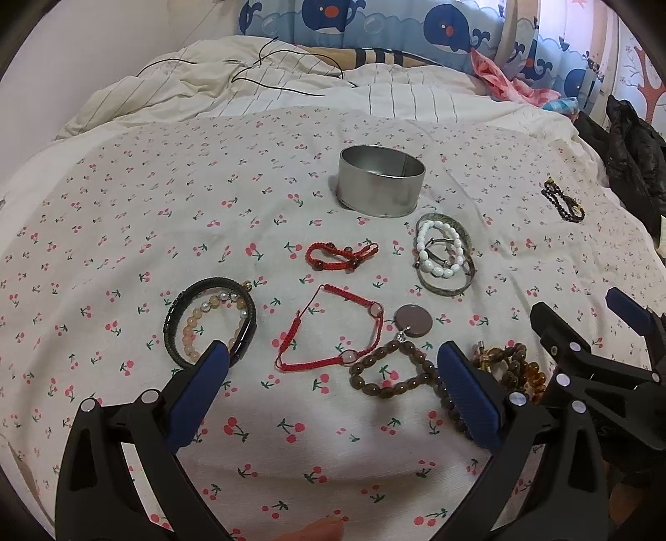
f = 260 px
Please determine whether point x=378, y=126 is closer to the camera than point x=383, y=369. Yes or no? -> No
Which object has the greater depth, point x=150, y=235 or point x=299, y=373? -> Point x=150, y=235
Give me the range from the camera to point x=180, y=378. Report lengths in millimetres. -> Approx. 76 mm
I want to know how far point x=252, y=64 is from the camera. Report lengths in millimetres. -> Approx. 587 mm
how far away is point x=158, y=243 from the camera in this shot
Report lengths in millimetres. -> Approx. 208 mm
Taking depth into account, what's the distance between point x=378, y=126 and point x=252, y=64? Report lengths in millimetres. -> Approx. 544 mm
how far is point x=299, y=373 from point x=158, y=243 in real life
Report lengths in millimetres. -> Approx. 181 mm
